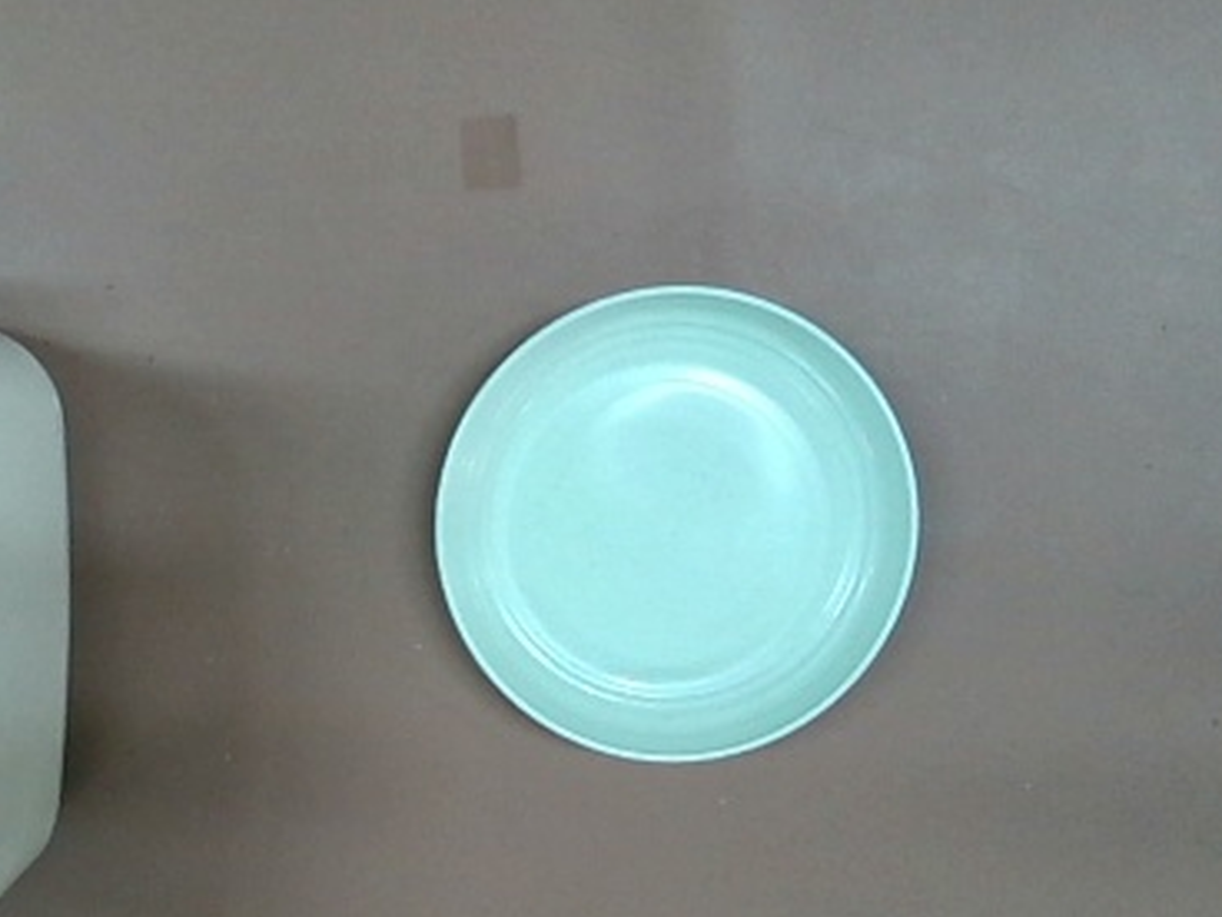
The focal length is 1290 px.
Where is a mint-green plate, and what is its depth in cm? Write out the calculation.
Pixel: (675, 500)
Edge pixels: (436, 523), (918, 523)
Apparent size = 918 - 436 = 482 px
Real size ≈ 20.0 cm
Depth = focal length × real size / apparent size = 1290 × 20.0 / 482 = 53.5 cm
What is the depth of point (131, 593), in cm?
56.9
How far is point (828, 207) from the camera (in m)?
0.54
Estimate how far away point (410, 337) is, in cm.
55.0
